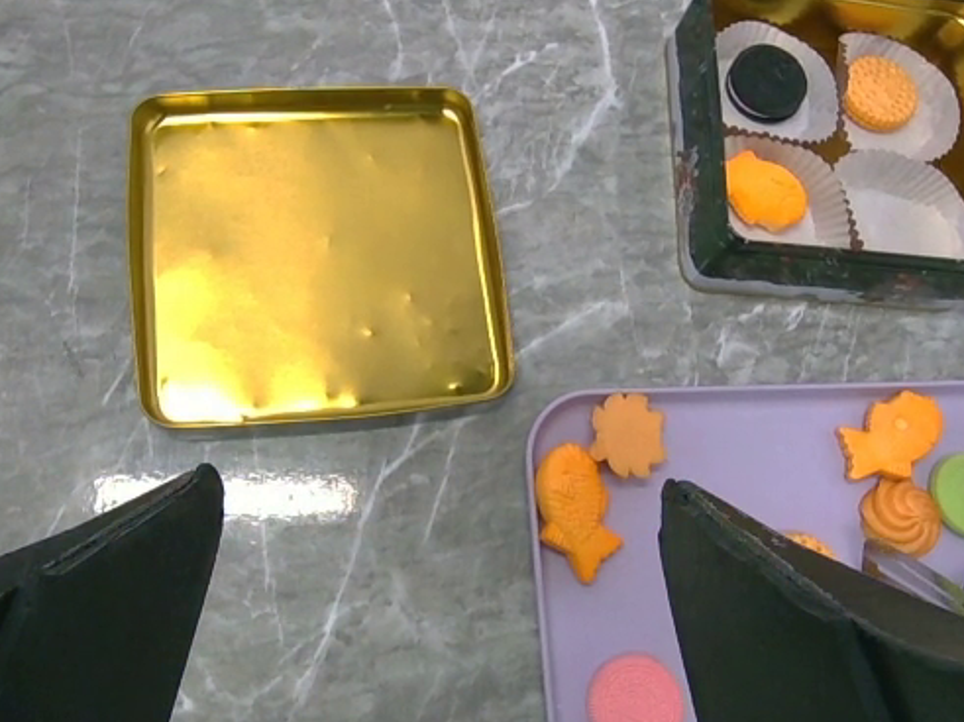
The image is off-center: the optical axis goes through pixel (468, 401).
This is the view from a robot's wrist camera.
Query: The camera defines the axes x right, y down, z forward. What's the position of the orange cookie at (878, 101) relative to it in cm?
Result: (24.1, -17.7, 44.8)
